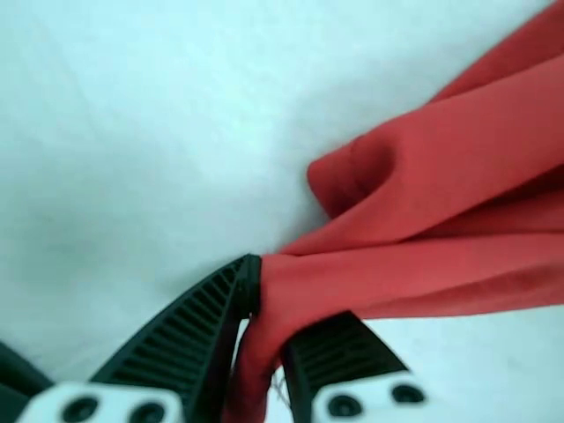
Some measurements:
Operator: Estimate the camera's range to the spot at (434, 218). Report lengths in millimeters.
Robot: 110 millimeters
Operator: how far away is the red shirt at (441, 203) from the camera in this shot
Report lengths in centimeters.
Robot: 10.8 centimeters
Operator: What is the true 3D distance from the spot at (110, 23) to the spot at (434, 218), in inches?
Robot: 3.8 inches
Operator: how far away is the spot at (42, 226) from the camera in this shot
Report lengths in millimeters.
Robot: 121 millimeters
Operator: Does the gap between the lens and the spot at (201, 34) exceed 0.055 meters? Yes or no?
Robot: Yes
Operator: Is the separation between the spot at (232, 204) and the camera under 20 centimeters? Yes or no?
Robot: Yes
